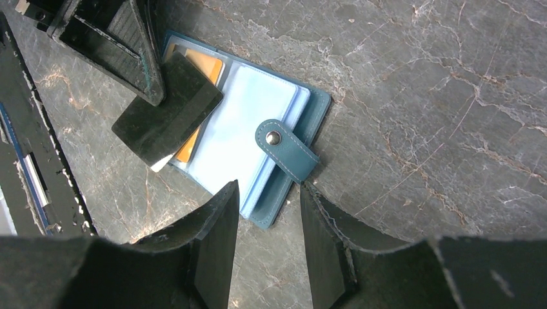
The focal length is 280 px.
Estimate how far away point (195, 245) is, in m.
0.067
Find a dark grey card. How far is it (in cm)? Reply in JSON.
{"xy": [154, 129], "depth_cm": 22.1}
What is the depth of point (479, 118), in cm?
15.3
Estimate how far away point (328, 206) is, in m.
0.105
